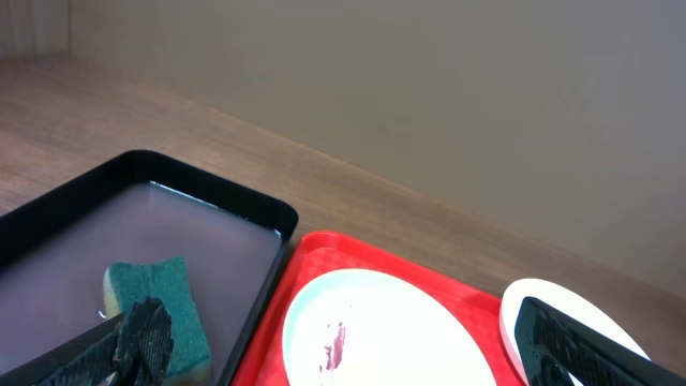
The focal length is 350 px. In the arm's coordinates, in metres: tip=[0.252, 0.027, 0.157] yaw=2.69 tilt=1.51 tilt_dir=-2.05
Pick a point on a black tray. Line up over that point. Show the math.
Black tray: at (32, 225)
Where the gripper would land: below the image
Error right in the image ≈ -0.190 m
Error up in the image ≈ 0.145 m
Image right, in the arm's axes = (cos(yaw), sin(yaw)) = (cos(2.69), sin(2.69)) = (-0.900, 0.436)
Image up, in the arm's axes = (-sin(yaw), cos(yaw)) = (-0.436, -0.900)
Move = error right × image right + error up × image up = -0.190 × (-0.900, 0.436) + 0.145 × (-0.436, -0.900) = (0.108, -0.213) m
Target = tip + move = (0.252, 0.027) + (0.108, -0.213) = (0.360, -0.186) m
Distance to move = √(0.108² + (-0.213)²) = 0.239 m
Already lined up (within 0.02 m)? 0.239 ≥ 0.02, so no
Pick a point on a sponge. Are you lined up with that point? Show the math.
Sponge: at (134, 282)
Where the gripper would land: below the image
Error right in the image ≈ -0.099 m
Error up in the image ≈ 0.109 m
Image right, in the arm's axes = (cos(yaw), sin(yaw)) = (cos(2.69), sin(2.69)) = (-0.900, 0.436)
Image up, in the arm's axes = (-sin(yaw), cos(yaw)) = (-0.436, -0.900)
Move = error right × image right + error up × image up = -0.099 × (-0.900, 0.436) + 0.109 × (-0.436, -0.900) = (0.042, -0.141) m
Target = tip + move = (0.252, 0.027) + (0.042, -0.141) = (0.294, -0.114) m
Distance to move = √(0.042² + (-0.141)²) = 0.147 m
Lined up (within 0.02 m)? 0.147 ≥ 0.02, so no
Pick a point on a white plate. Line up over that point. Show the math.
White plate: at (411, 346)
Where the gripper would land: below the image
Error right in the image ≈ 0.130 m
Error up in the image ≈ 0.138 m
Image right, in the arm's axes = (cos(yaw), sin(yaw)) = (cos(2.69), sin(2.69)) = (-0.900, 0.436)
Image up, in the arm's axes = (-sin(yaw), cos(yaw)) = (-0.436, -0.900)
Move = error right × image right + error up × image up = 0.130 × (-0.900, 0.436) + 0.138 × (-0.436, -0.900) = (-0.177, -0.068) m
Target = tip + move = (0.252, 0.027) + (-0.177, -0.068) = (0.075, -0.041) m
Distance to move = √((-0.177)² + (-0.068)²) = 0.190 m
Already lined up (within 0.02 m)? 0.190 ≥ 0.02, so no
